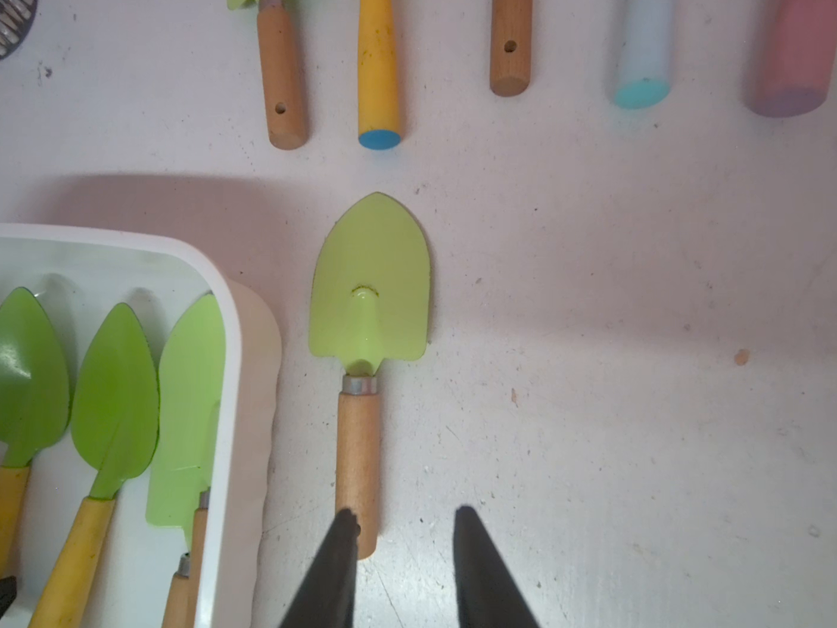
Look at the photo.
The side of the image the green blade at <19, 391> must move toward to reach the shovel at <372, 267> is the right.
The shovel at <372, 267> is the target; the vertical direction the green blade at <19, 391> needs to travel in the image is up.
